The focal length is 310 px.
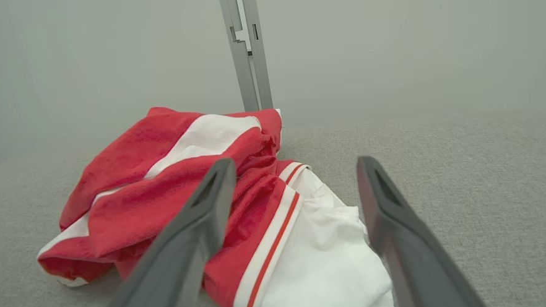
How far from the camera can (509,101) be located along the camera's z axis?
69.0 centimetres

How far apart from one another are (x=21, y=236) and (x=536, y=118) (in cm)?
66.3

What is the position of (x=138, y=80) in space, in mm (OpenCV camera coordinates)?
(-352, -191, 808)

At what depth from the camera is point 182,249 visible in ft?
0.241

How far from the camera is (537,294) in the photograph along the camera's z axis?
0.198 meters

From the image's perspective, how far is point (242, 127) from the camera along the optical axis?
238 millimetres

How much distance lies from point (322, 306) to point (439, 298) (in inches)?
5.99

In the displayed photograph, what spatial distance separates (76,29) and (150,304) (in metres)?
0.912

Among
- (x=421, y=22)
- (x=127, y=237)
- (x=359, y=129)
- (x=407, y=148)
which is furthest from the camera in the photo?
(x=421, y=22)

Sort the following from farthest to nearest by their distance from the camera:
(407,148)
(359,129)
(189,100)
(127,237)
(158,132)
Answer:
(189,100)
(359,129)
(407,148)
(158,132)
(127,237)

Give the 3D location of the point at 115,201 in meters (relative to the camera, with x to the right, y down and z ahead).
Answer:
(-0.106, 0.032, 0.211)

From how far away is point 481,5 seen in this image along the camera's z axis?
23.85 inches

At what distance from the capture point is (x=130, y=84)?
81.6cm

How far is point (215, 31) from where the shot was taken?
71.9 cm

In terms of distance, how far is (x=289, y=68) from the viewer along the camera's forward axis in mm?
736

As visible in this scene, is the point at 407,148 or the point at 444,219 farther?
the point at 407,148

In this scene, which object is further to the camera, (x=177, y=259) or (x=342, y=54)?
(x=342, y=54)

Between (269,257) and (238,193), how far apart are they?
5.0 cm

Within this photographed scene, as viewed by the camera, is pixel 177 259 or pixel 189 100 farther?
pixel 189 100

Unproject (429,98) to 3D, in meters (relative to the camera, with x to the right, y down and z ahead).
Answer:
(0.379, -0.133, 0.718)

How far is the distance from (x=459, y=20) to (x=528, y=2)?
0.136m

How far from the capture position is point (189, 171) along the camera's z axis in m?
0.210

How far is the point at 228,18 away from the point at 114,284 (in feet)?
1.996
